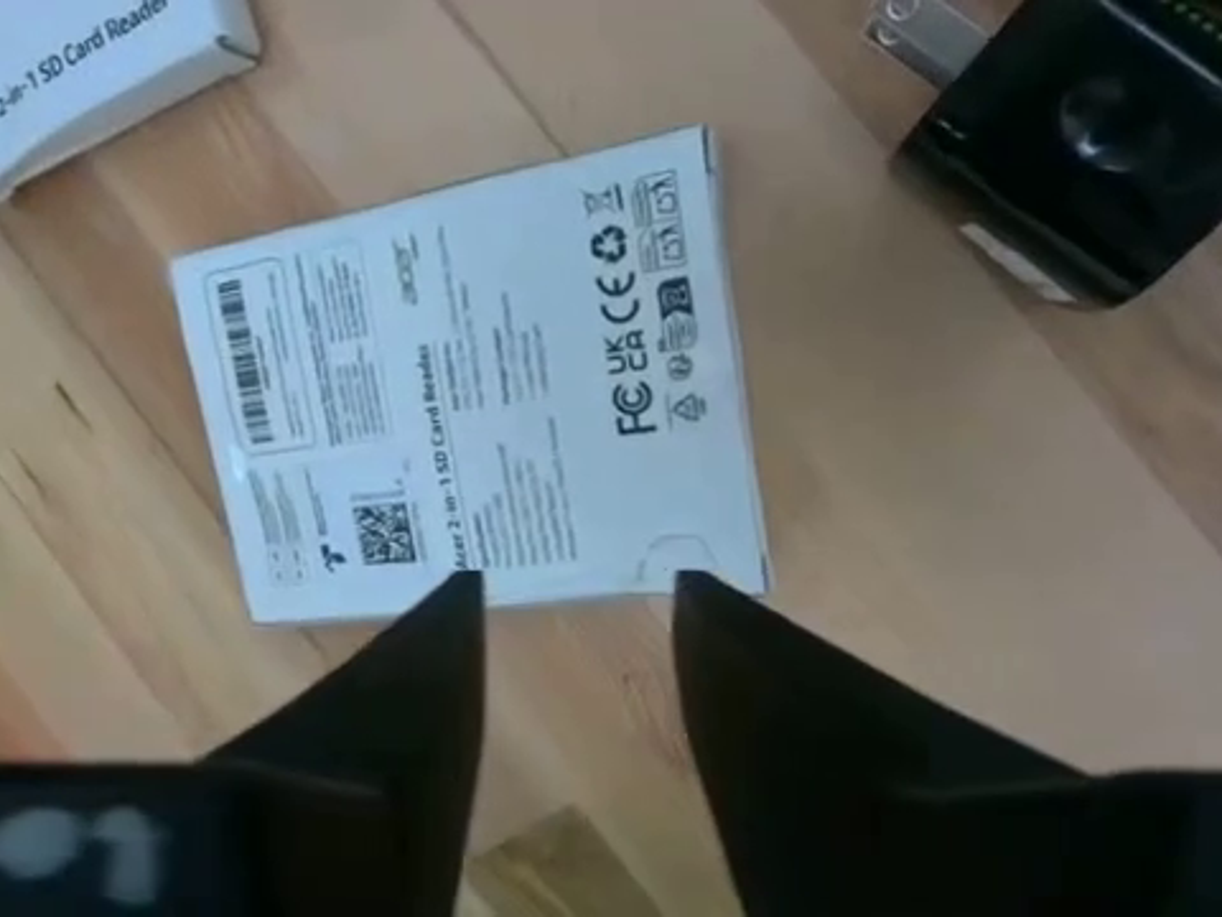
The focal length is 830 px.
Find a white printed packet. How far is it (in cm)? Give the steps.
Position in the image: (464, 378)
Edge pixels: (439, 193), (496, 604)
Size in the image = sqrt((496 - 439)**2 + (604 - 193)**2) = 415 px
Physical size ~ 8.1 cm
Depth = focal length * physical size / size in the image = 830 * 8.1 / 415 = 16.2 cm
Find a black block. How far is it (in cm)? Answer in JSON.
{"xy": [1078, 128], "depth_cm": 10.9}
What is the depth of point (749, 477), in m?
0.149
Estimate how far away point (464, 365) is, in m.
0.159
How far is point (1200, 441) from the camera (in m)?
0.138
